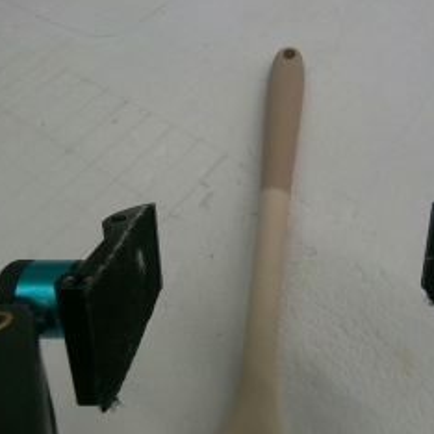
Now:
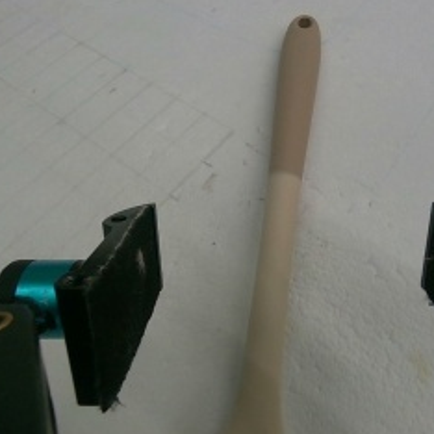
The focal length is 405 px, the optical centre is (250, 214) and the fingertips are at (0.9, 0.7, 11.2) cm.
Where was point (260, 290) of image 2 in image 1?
[255, 294]
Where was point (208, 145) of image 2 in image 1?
[204, 167]
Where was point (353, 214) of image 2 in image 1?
[338, 224]
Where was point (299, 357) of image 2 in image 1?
[293, 355]
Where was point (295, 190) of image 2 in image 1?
[285, 204]
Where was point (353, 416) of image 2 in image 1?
[345, 408]
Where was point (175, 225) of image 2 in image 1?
[175, 241]
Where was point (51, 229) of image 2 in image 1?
[61, 248]
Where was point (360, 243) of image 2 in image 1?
[346, 251]
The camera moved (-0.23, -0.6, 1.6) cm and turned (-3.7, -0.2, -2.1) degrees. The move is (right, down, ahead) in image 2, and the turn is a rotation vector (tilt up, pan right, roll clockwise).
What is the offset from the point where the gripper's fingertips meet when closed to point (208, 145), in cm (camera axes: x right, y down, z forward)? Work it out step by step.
Match in image 1: (204, 167)
Lens distortion: small
Without the rotation = (204, 167) rotated by (3.7, 0.2, 2.1) degrees = (207, 139)
Disparity in y = 139 - 145 = -6 px, too small to triangulate
Depth ~ 20.2 cm
Right of the camera = (x - centre x) * depth / focal length = (208 - 250) * 20.2 / 405 = -2.1 cm
Down from the camera = (y - centre y) * depth / focal length = (145 - 214) * 20.2 / 405 = -3.4 cm
Offset = (right, down, depth) - fingertips = (-2.1, -3.4, 20.2) - (0.9, 0.7, 11.2) = (-3.0, -4.1, 9.0) cm
Between the fingers? no
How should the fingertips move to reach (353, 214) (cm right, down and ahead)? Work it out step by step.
Match in image 1: (338, 224)
Lens distortion: small
Without the rotation = (338, 224) rotated by (3.7, 0.2, 2.1) degrees = (340, 201)
Disparity in x = 340 - 353 = -13 px
Pixels from centre = 340 - 250 = 90 px
Depth = (focal length * move right - pixels from centre * move ahead) / disparity = (405 * (-0.23) - 90 * 1.6) / (-13) = (-93.15 - 144) / (-13) = -237.15 / (-13) = 18.2 cm
Right of the camera = (x - centre x) * depth / focal length = (353 - 250) * 18.2 / 405 = 4.6 cm
Down from the camera = (y - centre y) * depth / focal length = (214 - 214) * 18.2 / 405 = 0.0 cm
Offset = (right, down, depth) - fingertips = (4.6, 0.0, 18.2) - (0.9, 0.7, 11.2) = (3.7, -0.7, 7.0) cm
Between the fingers? no
